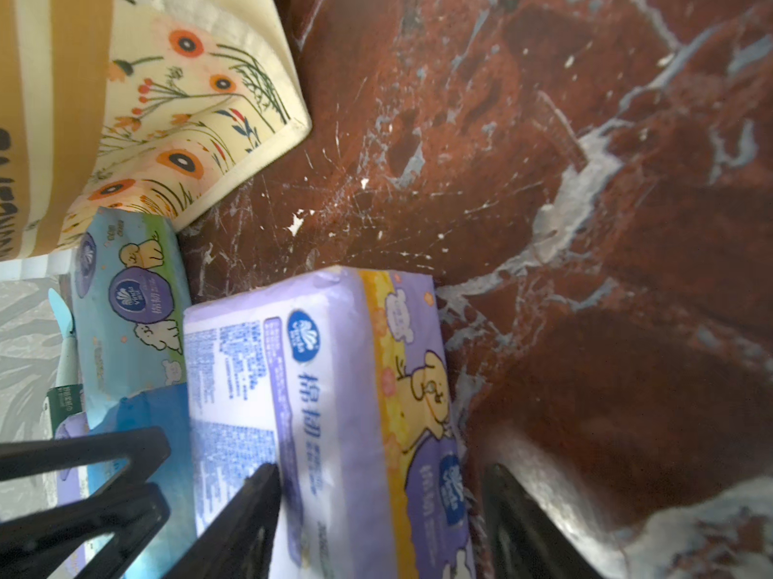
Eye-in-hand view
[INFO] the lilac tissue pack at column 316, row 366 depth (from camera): 0.086 m
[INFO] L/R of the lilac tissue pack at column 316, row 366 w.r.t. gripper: left
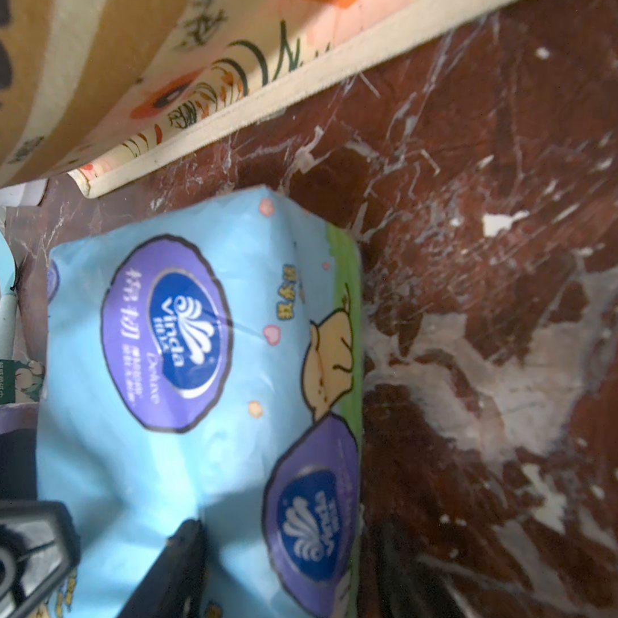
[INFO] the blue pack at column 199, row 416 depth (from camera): 0.089 m
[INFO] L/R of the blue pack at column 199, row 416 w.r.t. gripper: left
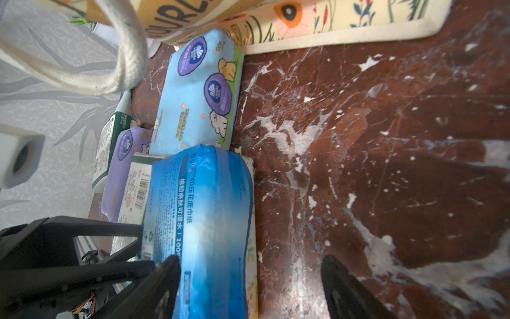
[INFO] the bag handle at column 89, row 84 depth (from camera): 0.127 m
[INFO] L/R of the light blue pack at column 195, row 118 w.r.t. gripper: left
